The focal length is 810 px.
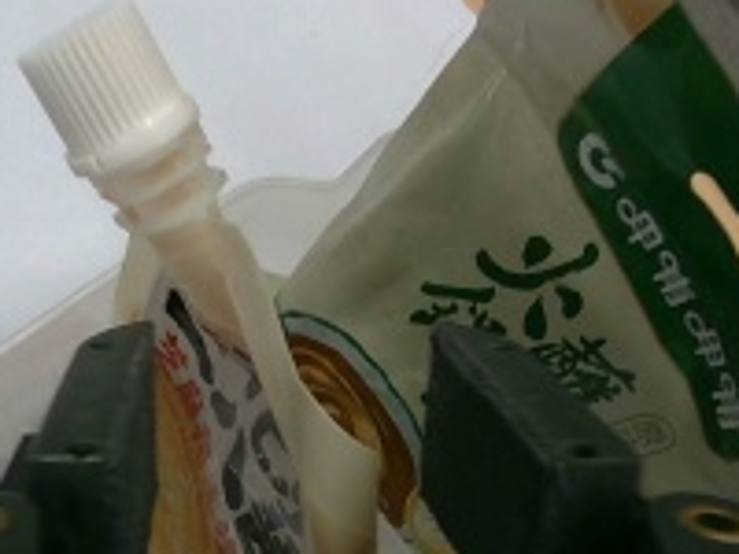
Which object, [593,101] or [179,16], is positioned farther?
[179,16]

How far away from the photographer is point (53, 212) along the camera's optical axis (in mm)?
254

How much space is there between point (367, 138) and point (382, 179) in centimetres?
11.9

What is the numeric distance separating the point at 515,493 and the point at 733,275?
3.03 inches

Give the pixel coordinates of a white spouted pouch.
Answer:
(219, 393)

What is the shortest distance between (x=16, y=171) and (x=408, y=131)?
0.137 metres

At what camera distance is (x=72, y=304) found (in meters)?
0.237

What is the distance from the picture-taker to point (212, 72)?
30.0 cm

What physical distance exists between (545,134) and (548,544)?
11.1 cm

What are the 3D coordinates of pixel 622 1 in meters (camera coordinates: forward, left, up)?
(0.138, -0.039, 0.043)

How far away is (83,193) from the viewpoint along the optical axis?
0.260 meters

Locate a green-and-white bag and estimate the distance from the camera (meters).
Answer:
[589,241], 0.172 meters

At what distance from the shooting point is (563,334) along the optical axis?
7.17 inches

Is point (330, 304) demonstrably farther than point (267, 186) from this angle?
No

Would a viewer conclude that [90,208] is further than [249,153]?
No

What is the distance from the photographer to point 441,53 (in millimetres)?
348

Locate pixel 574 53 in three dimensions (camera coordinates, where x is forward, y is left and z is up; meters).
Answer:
(0.153, -0.035, 0.039)

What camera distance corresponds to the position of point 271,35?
31.7 centimetres

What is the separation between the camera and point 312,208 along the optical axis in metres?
0.294
